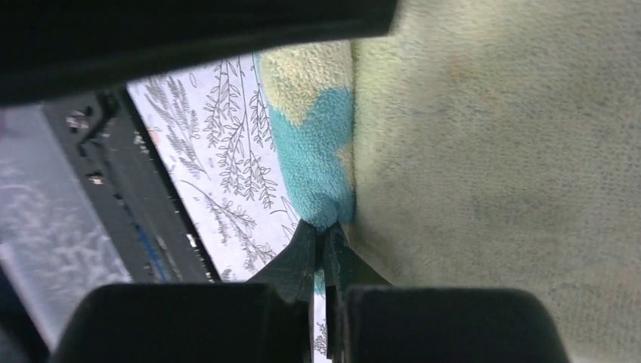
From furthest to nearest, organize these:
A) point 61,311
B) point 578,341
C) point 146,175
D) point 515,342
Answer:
point 61,311, point 146,175, point 578,341, point 515,342

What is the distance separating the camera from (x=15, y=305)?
0.577 meters

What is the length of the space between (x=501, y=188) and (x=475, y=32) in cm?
4.8

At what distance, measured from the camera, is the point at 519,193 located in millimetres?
102

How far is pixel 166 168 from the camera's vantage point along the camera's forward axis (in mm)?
222

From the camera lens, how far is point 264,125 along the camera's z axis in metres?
0.165

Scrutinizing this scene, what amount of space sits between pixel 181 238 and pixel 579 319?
230 mm

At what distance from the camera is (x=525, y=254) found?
0.350 ft

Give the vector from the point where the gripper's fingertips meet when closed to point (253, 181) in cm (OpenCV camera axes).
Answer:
(-3.8, -1.9, 3.3)

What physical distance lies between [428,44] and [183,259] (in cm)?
22.5

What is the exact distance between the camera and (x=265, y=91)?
0.377 ft

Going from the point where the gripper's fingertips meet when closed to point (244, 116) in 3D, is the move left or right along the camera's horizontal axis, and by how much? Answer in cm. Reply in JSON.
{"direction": "left", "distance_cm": 4.0}

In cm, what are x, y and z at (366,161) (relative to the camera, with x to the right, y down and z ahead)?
(1.7, -0.9, 12.6)

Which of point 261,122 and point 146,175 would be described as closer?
point 261,122

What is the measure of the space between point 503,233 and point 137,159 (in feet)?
0.763

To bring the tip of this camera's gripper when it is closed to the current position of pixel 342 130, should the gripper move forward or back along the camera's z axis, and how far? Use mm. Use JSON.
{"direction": "back", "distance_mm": 32}

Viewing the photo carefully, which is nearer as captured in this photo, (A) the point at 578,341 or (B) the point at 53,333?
(A) the point at 578,341

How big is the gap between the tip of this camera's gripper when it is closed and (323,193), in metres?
0.028

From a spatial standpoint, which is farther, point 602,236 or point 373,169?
point 373,169

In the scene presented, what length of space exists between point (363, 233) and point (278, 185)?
0.188ft

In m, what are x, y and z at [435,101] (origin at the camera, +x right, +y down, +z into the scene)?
(0.036, -0.027, 0.106)

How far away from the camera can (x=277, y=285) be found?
0.247 ft

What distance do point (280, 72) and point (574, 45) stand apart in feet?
0.269

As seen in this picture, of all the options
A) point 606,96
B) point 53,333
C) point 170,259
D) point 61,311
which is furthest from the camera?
point 53,333

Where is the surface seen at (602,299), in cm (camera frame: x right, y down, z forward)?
(8.5, 3.5, 9.9)

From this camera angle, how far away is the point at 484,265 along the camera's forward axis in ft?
0.380

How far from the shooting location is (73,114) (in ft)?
0.823
